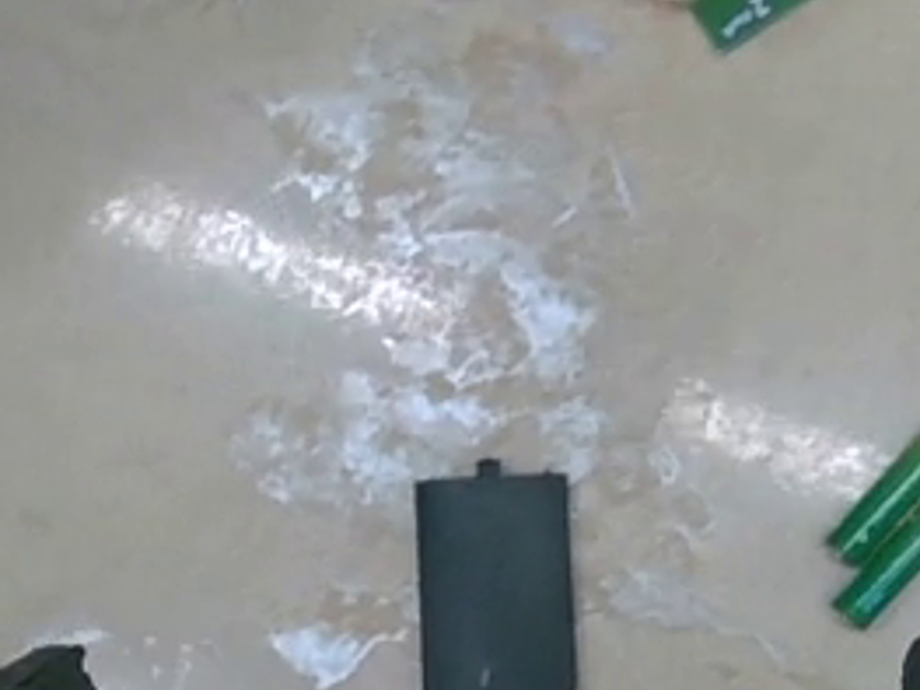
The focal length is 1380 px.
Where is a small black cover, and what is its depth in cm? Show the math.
Location: (498, 527)
Opposite edges: (422, 585), (572, 578)
Size in the image = √((572 − 422)² + (585 − 578)²) = 150 px
Actual size ≈ 3.7 cm
Distance from the camera = focal length × actual size / size in the image = 1380 × 3.7 / 150 = 34.0 cm
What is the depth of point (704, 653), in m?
0.333
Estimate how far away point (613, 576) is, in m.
0.338
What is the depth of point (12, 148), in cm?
36.9
